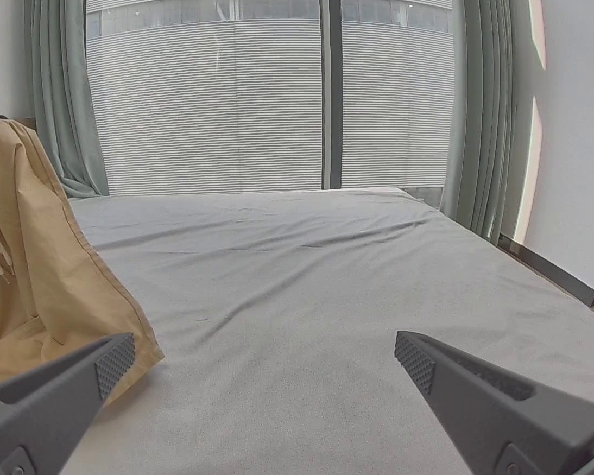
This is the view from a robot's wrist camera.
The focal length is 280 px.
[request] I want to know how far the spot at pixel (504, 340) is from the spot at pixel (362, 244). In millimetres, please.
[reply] 492 mm
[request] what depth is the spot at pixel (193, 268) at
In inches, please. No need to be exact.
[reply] 28 in
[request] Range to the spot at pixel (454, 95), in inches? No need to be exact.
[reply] 54 in
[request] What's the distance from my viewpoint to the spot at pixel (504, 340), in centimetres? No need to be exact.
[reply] 47 cm
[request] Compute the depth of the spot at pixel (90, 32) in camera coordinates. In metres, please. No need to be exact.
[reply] 1.07 m
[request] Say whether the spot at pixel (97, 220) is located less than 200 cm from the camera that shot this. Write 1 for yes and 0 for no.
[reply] 1
